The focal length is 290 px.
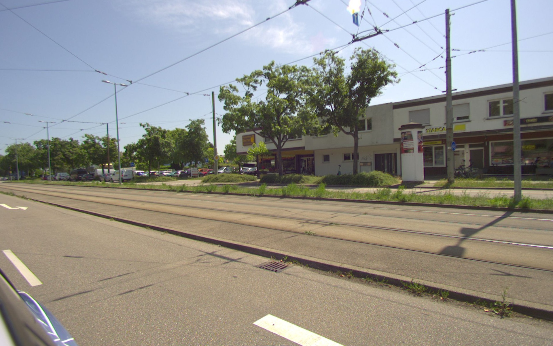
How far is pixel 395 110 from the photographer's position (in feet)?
88.1

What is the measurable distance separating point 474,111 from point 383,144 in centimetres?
748

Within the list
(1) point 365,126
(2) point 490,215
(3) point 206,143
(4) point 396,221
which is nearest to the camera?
(4) point 396,221

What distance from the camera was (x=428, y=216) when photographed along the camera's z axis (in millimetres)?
7821

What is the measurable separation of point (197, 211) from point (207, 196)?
6.15m

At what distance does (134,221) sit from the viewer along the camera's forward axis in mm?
9015

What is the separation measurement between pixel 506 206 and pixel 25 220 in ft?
51.0

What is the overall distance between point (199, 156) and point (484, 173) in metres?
39.2

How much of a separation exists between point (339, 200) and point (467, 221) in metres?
4.94

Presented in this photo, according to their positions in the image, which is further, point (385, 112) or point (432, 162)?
point (432, 162)

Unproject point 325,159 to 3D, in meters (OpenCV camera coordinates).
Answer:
(6.40, -1.52, 34.38)

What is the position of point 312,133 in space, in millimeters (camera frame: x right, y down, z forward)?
(4232, -3963, 30450)

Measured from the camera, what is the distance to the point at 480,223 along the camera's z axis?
675cm

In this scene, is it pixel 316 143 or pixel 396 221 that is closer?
pixel 396 221

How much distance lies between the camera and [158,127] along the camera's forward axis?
47506 mm

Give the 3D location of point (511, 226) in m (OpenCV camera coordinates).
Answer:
(5.21, 1.15, 6.24)

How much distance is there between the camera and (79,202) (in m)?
15.9

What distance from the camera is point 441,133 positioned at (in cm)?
2449

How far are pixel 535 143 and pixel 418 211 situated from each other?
2546cm

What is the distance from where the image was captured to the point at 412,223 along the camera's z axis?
6.99 m

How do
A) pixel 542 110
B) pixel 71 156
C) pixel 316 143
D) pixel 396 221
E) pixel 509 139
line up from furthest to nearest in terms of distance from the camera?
pixel 71 156 → pixel 316 143 → pixel 509 139 → pixel 542 110 → pixel 396 221

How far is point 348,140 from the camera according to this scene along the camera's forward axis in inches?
1181

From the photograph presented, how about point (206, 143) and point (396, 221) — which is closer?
point (396, 221)
